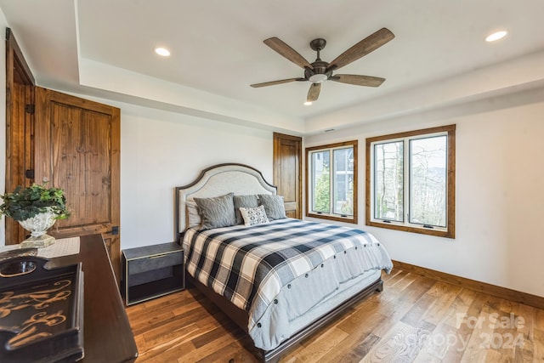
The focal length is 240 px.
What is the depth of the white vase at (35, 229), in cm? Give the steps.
Edges: (18, 221), (56, 221)
Actual size ≈ 22.7 cm
Size in pixels = 56 - 18 = 38 px
Distance = focal length · actual size / size in pixels = 240 · 22.7 / 38 = 143.4 cm
